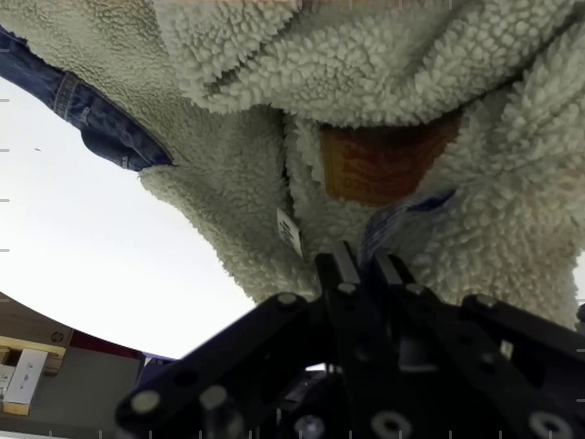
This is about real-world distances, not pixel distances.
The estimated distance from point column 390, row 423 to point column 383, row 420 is 2 mm.
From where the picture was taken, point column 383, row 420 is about 73 mm away.
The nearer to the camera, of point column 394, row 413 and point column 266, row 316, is point column 394, row 413.
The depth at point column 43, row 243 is 651 mm.
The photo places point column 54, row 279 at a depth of 730 mm.
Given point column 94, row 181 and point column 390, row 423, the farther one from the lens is point column 94, row 181.
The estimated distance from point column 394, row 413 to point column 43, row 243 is 711 mm.
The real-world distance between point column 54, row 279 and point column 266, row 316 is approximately 750 mm.
